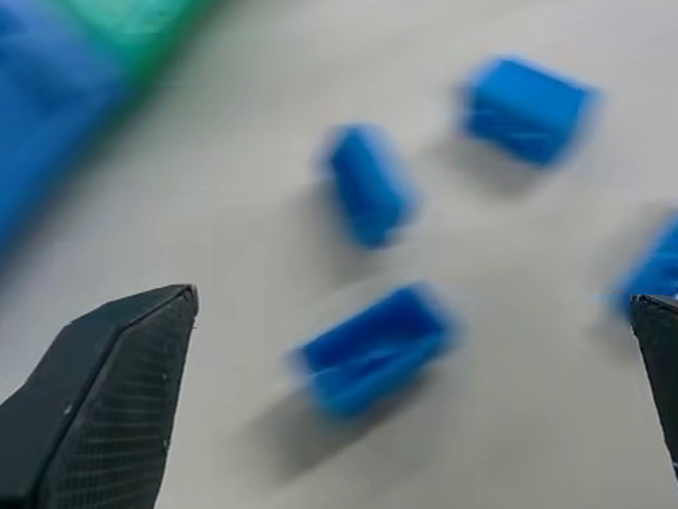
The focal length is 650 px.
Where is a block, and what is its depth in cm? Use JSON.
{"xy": [374, 187], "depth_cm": 16.9}
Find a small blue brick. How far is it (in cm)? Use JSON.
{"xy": [523, 108], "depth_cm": 18.0}
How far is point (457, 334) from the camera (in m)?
0.15
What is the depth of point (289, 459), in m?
0.13
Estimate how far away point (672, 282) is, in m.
0.15
